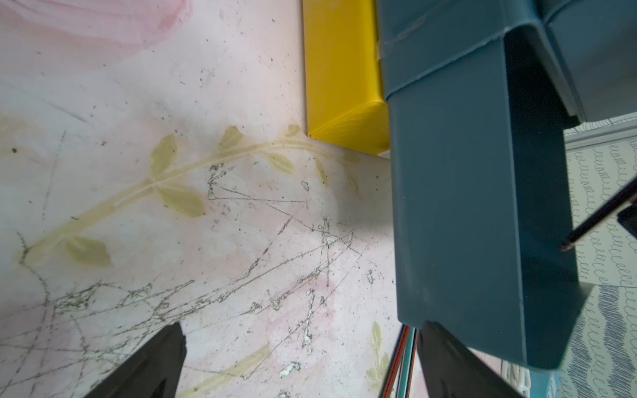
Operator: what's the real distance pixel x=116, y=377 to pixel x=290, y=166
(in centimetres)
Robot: Straight line: 15.9 centimetres.
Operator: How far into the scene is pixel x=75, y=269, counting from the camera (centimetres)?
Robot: It's 11.1 centimetres away.
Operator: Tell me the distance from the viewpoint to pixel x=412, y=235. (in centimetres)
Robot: That's 14.6 centimetres.
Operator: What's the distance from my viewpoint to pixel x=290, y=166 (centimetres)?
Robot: 20.4 centimetres or so.
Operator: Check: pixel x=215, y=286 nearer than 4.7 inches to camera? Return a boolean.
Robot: False
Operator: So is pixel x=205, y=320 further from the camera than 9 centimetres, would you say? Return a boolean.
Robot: True
